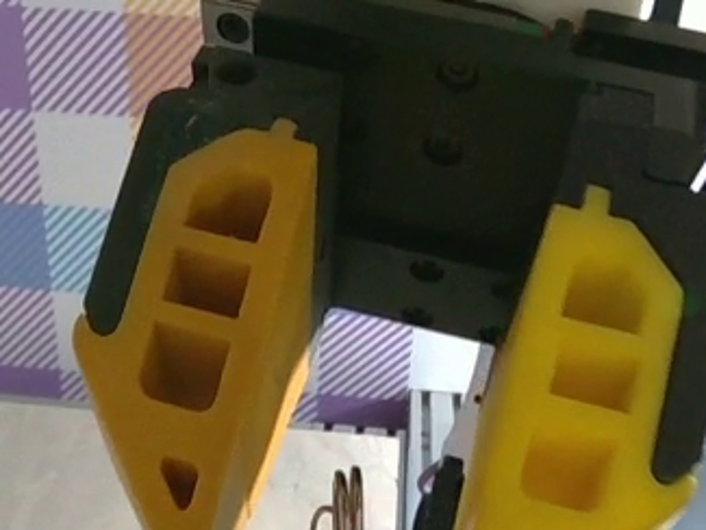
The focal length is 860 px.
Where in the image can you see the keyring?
[348,528]

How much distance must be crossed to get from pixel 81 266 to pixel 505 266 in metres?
0.717

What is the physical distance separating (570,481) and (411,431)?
67.4 centimetres

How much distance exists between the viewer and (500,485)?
0.104 meters

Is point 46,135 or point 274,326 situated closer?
point 274,326

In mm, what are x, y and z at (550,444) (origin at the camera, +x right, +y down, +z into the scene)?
(25, 23, 108)

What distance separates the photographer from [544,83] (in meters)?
0.132

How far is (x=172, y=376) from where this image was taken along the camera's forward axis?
11.9cm

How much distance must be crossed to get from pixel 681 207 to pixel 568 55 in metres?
0.032

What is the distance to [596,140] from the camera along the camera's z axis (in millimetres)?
125

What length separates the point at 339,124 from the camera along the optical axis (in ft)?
0.479

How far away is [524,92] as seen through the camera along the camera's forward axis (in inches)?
5.28

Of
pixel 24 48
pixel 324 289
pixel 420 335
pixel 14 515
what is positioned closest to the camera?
pixel 324 289

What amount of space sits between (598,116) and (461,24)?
0.093 ft

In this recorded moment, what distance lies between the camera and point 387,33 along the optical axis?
13.6cm

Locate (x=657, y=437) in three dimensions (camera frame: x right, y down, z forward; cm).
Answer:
(3.8, 2.2, 10.7)

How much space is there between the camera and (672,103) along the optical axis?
0.131 metres

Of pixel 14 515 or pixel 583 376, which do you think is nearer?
pixel 583 376
